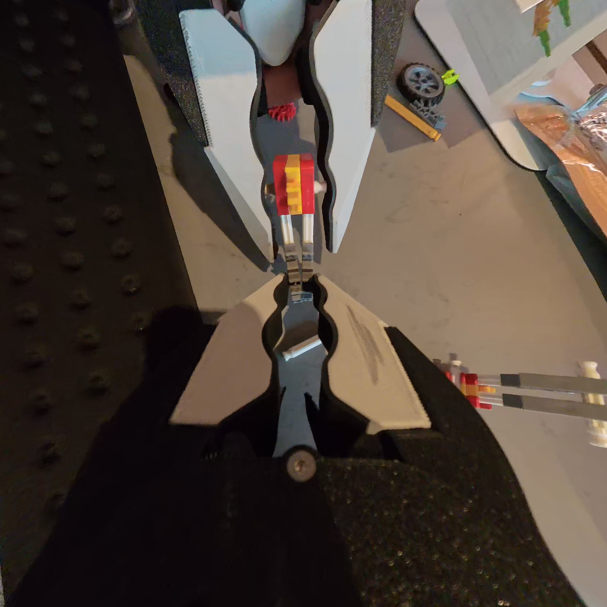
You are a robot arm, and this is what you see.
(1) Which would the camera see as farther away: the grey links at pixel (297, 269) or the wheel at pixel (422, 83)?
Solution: wheel
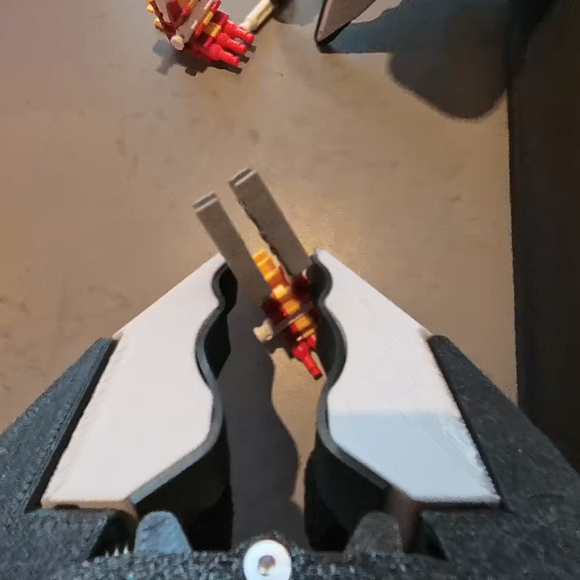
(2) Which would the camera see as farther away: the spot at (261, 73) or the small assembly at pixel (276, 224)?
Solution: spot at (261, 73)
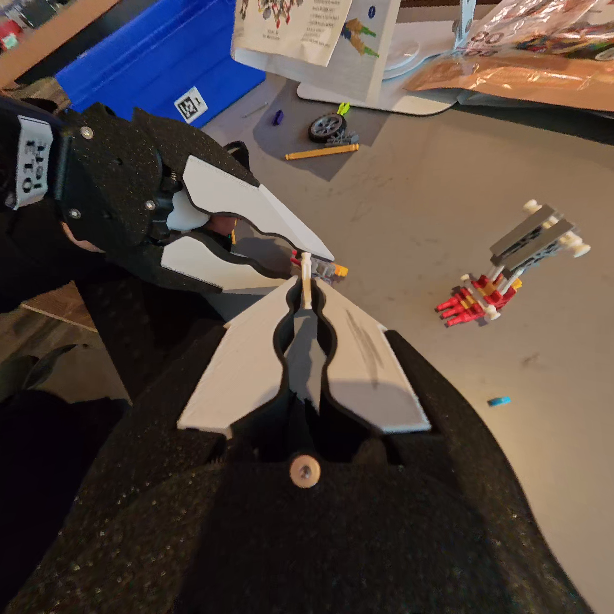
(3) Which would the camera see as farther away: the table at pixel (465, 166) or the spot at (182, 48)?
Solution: spot at (182, 48)
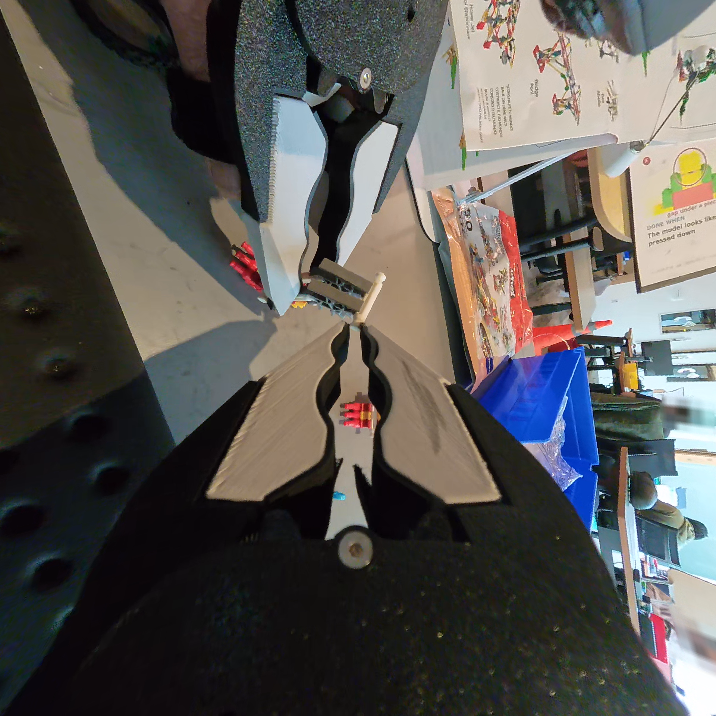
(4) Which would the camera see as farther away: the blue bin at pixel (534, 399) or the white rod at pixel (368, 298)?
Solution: blue bin
